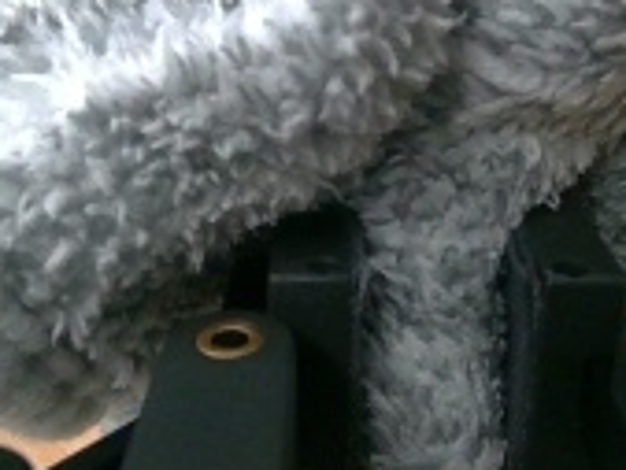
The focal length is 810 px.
[INFO] sensor-to-pixel (279,220) distance: 83 mm
[INFO] estimated 3D distance, pixel (116,238) to pixel (357,38): 29 mm
[INFO] direct distance pixel (187,42)–pixel (468,64): 28 mm
[INFO] pixel (468,64) camera range: 80 mm
[INFO] pixel (561,397) ↔ pixel (279,220) distance: 33 mm
[INFO] pixel (561,397) camera distance: 78 mm
